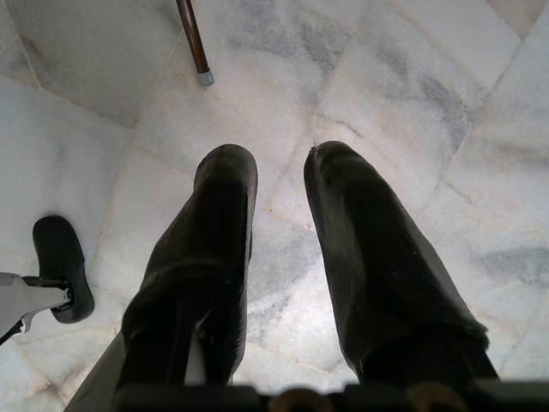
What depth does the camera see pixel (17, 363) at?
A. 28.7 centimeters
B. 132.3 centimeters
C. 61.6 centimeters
C
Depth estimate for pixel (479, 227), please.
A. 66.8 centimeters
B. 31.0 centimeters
A
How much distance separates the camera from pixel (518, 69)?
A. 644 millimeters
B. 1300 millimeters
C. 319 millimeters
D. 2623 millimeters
A
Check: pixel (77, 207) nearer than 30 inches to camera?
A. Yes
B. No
A
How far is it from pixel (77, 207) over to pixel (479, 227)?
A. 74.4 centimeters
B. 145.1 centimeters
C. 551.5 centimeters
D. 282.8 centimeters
A
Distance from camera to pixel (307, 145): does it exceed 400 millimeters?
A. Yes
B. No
A
